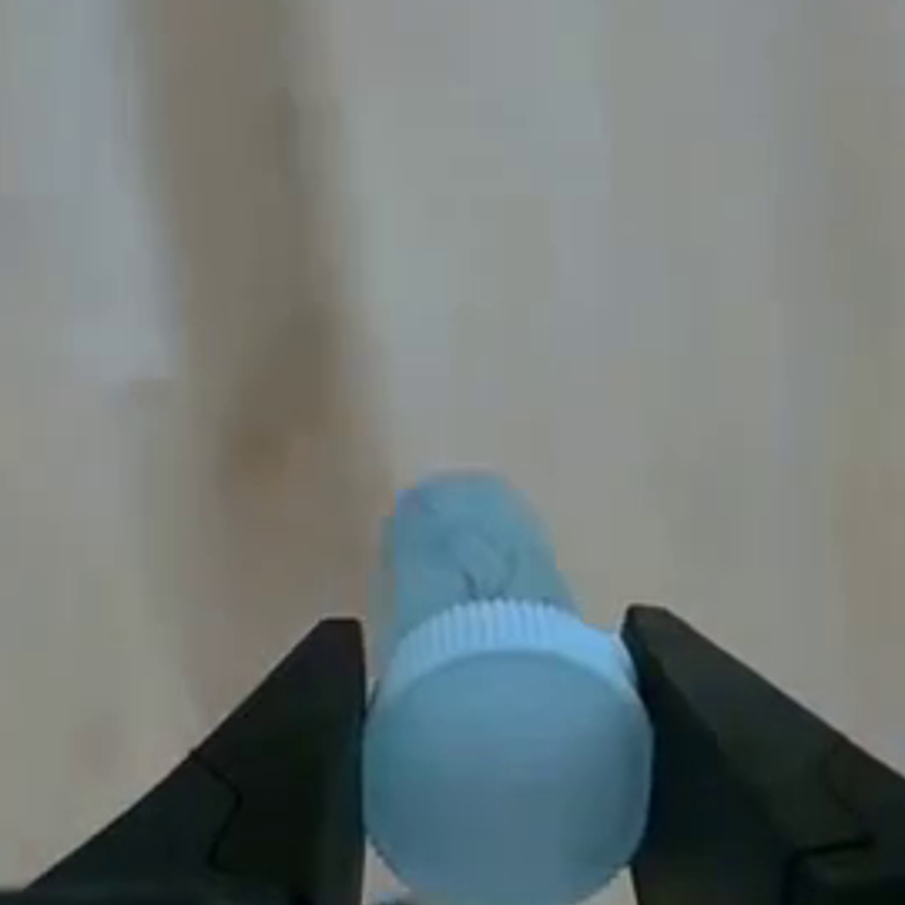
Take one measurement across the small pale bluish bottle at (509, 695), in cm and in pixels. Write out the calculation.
Actual span ≈ 2.1 cm
Endpoints: (373, 695), (635, 695)
Apparent span = 635 - 373 = 262 px
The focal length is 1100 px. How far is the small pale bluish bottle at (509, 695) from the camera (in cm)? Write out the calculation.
Depth = focal length · actual span / apparent span = 1100 · 2.1 / 262 = 8.8 cm
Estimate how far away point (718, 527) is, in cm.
32.4
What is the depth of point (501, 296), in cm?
38.4
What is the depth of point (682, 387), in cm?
33.7
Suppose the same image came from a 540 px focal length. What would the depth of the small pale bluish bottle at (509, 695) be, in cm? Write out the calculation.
Depth = focal length · actual span / apparent span = 540 · 2.1 / 262 = 4.3 cm
